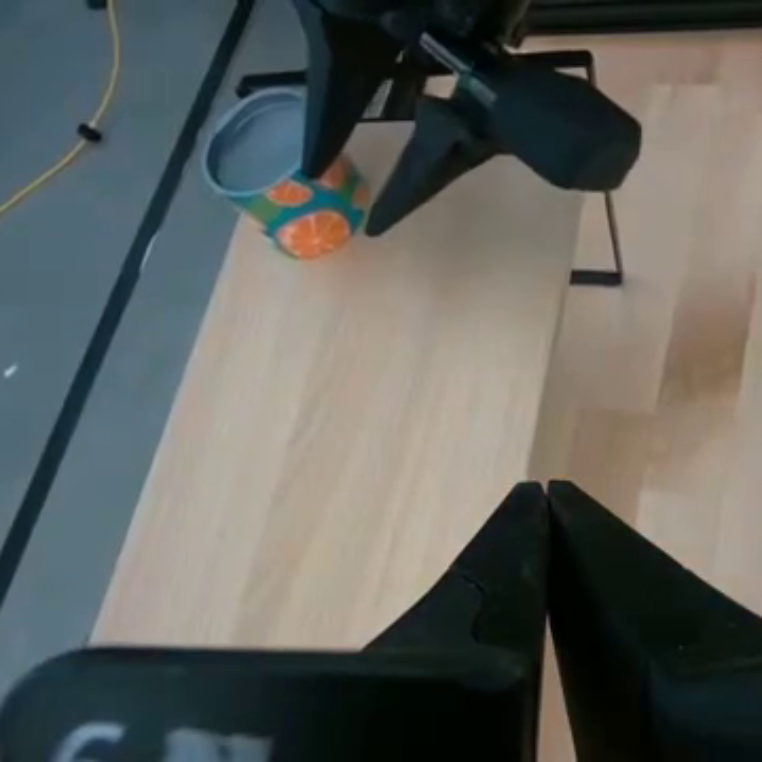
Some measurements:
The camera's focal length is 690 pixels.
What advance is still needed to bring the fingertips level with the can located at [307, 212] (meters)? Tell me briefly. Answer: The approach depth from the fingertips to the can located at [307, 212] is about 0.253m.
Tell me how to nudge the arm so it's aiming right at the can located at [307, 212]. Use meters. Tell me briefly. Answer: Centering the claw on the can located at [307, 212] means moving it 0.095m left and 0.021m up.
